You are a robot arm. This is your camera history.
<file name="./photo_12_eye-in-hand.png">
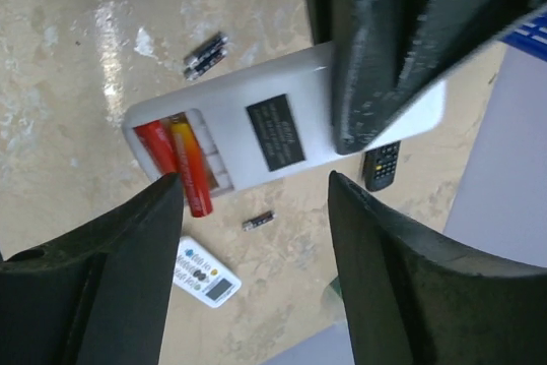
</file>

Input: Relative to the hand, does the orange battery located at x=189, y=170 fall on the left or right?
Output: left
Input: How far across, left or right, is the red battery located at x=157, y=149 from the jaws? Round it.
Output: left 0.04 m
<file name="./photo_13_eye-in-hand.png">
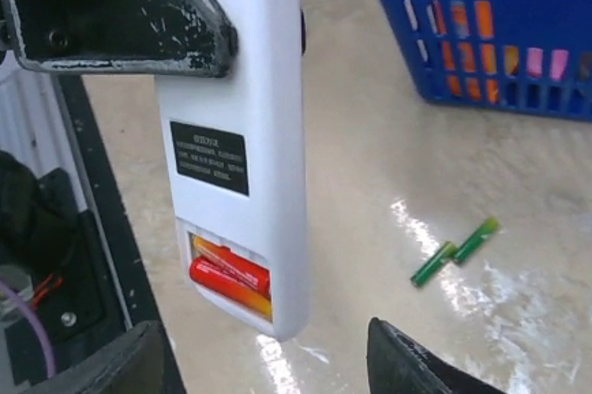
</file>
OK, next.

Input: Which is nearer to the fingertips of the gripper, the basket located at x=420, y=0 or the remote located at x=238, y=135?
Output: the remote
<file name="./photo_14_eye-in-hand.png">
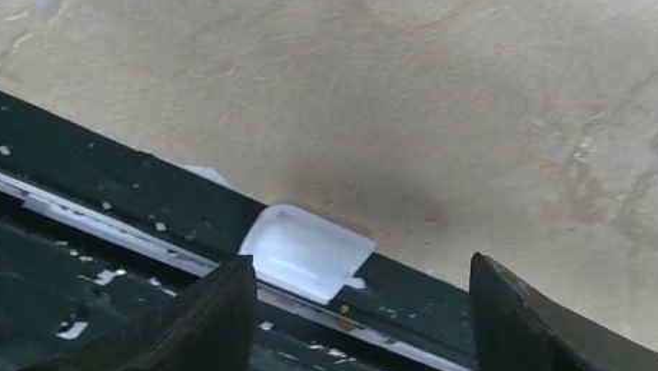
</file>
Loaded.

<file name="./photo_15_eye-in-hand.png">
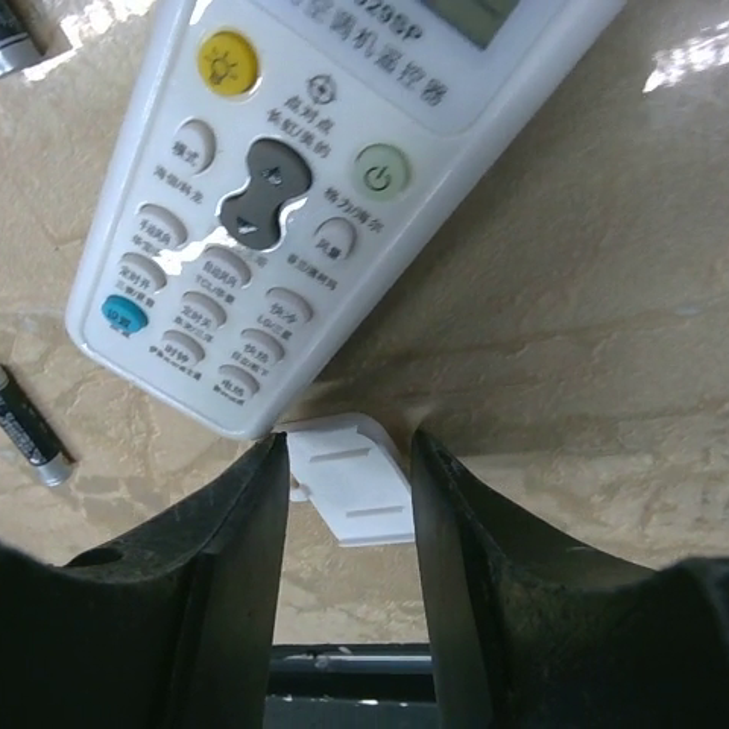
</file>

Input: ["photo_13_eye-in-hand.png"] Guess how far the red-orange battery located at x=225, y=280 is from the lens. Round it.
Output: approximately 0.18 m
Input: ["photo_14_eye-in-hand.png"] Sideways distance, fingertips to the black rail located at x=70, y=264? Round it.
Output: left 0.09 m
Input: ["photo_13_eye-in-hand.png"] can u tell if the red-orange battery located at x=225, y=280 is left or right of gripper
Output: left
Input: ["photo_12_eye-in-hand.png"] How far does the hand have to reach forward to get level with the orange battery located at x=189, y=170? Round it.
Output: approximately 0.01 m
